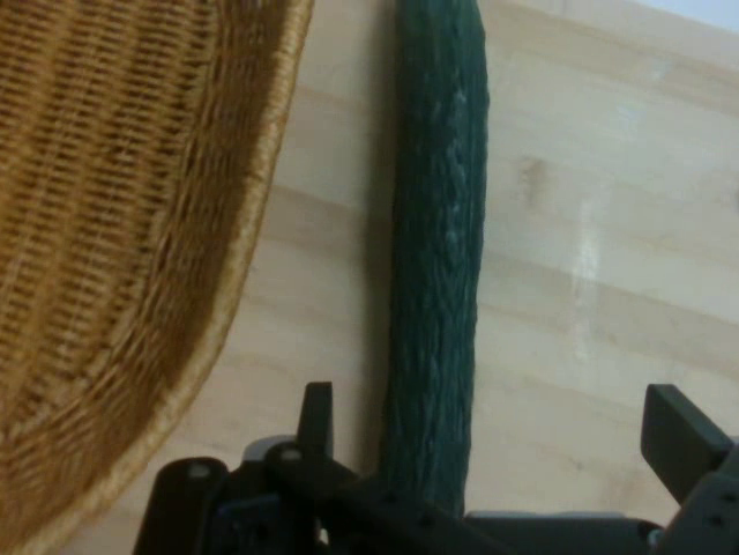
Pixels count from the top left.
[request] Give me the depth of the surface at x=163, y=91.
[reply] About 0.309 meters
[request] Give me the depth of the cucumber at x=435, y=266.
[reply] About 0.270 meters
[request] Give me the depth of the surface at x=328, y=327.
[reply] About 0.298 meters
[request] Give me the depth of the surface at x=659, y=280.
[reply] About 0.316 meters
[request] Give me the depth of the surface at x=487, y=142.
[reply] About 0.322 meters
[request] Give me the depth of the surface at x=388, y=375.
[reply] About 0.272 meters
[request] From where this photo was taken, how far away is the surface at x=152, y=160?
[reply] About 0.302 meters
